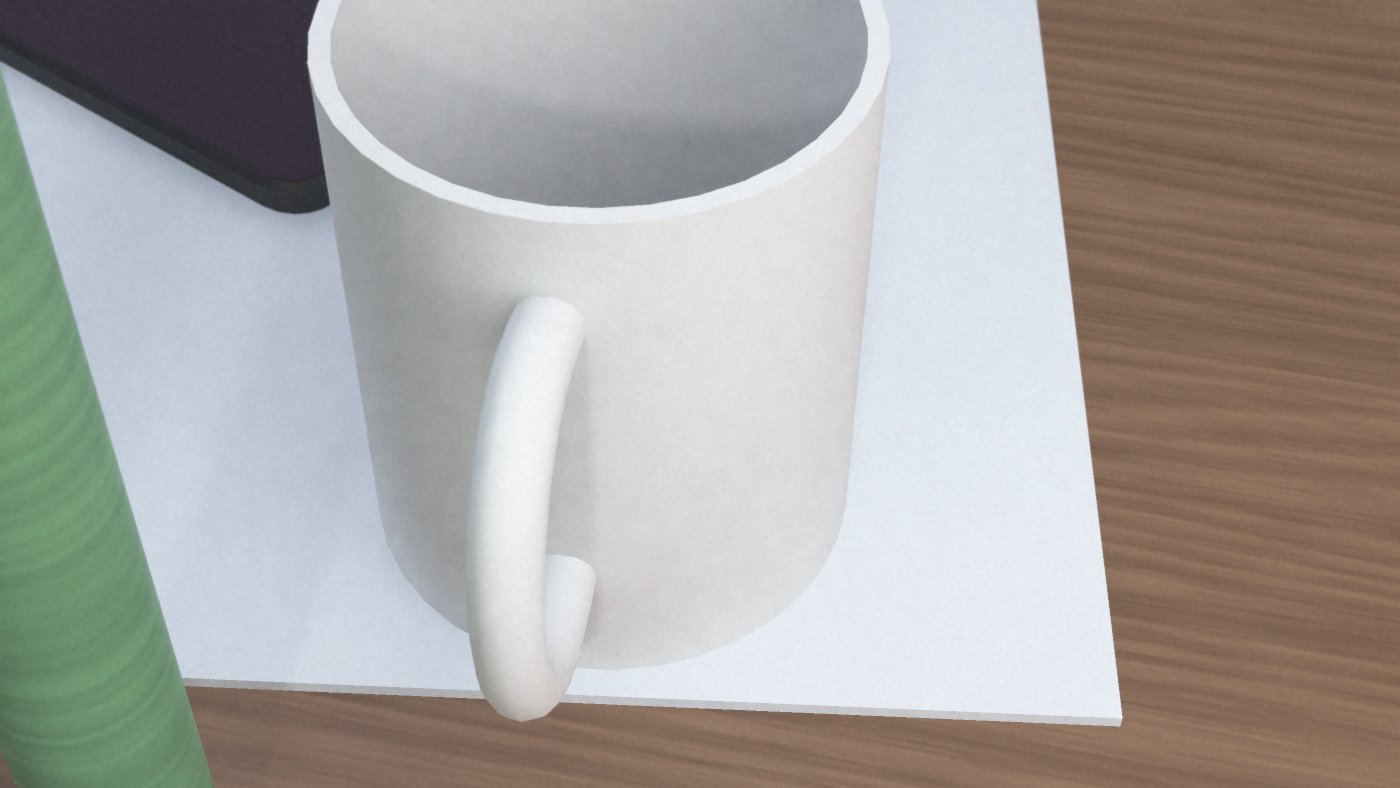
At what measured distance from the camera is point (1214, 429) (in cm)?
35.7

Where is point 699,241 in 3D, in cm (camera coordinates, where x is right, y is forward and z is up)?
(0.0, 25.4, 1.9)

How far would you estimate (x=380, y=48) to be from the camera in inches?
11.71

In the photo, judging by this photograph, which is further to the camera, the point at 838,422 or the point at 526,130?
the point at 526,130

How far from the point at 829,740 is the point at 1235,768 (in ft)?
0.204

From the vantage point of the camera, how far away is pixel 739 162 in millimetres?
332

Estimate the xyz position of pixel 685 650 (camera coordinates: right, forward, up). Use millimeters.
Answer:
(-2, 316, -40)

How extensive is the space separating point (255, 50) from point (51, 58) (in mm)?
41

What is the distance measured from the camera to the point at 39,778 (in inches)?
9.99

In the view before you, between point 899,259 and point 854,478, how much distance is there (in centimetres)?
5.6

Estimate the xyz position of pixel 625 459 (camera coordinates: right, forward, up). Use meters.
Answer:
(-0.010, 0.281, -0.009)

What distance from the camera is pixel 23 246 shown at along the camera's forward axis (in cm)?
19.9

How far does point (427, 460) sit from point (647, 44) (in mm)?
78

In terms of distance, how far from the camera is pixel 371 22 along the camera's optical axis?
0.292 m

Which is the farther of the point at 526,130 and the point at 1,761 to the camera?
the point at 526,130

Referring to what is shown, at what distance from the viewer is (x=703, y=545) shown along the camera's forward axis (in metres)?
0.299

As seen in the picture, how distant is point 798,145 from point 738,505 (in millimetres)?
61

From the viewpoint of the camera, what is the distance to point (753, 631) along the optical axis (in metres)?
0.322

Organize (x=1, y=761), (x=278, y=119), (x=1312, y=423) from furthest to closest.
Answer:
1. (x=278, y=119)
2. (x=1312, y=423)
3. (x=1, y=761)

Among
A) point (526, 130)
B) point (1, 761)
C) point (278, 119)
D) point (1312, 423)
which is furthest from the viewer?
point (278, 119)

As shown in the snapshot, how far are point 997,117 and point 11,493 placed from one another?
249mm

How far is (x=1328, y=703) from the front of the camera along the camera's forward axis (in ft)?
1.039

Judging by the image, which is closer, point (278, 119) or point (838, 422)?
point (838, 422)
